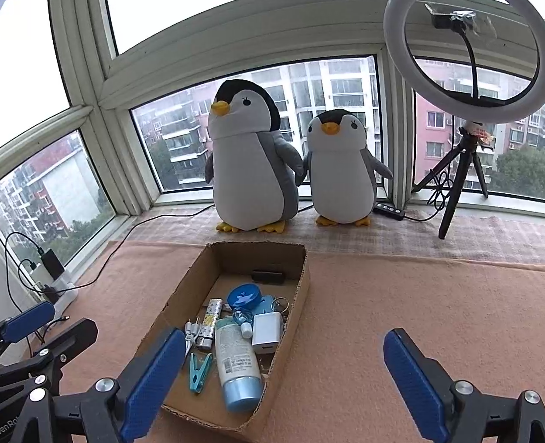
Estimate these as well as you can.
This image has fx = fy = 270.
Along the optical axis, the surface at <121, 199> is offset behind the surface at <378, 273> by three hundred forty-seven millimetres.
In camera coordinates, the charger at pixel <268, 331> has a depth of three hundred one millimetres.
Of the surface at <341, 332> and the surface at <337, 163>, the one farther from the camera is the surface at <337, 163>.
